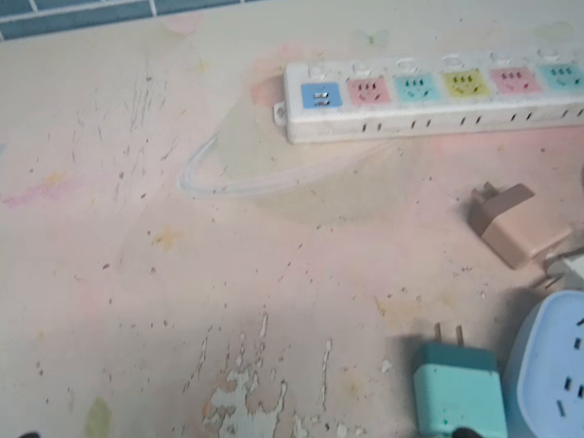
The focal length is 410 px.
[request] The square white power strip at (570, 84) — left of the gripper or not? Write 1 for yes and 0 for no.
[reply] 0
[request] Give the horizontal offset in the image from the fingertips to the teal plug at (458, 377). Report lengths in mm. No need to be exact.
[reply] Right by 118mm.
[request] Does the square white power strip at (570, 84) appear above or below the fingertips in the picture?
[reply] Above.
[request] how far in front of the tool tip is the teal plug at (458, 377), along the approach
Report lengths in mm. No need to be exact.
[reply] ~98mm.
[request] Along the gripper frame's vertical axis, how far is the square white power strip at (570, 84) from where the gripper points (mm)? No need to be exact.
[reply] Up by 19mm.
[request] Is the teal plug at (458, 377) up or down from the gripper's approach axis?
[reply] Down.
